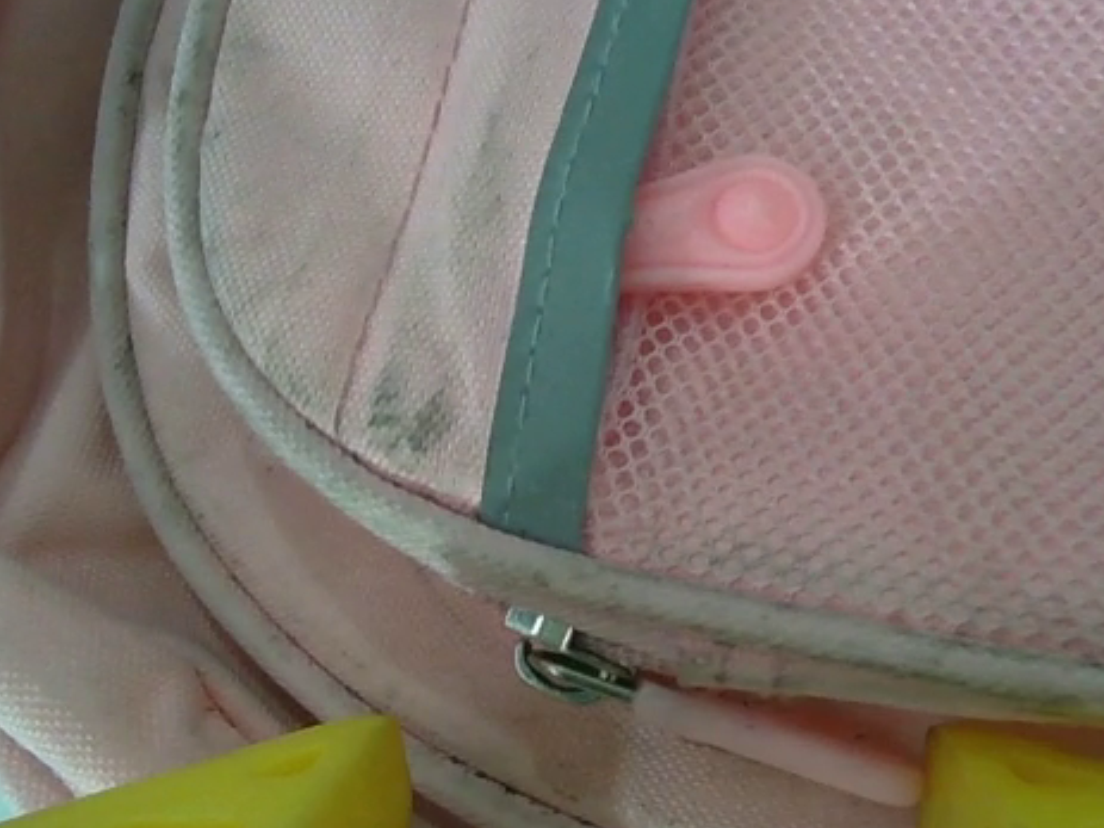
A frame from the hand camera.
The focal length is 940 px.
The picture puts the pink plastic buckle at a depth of 0.084 m.
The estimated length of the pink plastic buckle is 0.017 m.
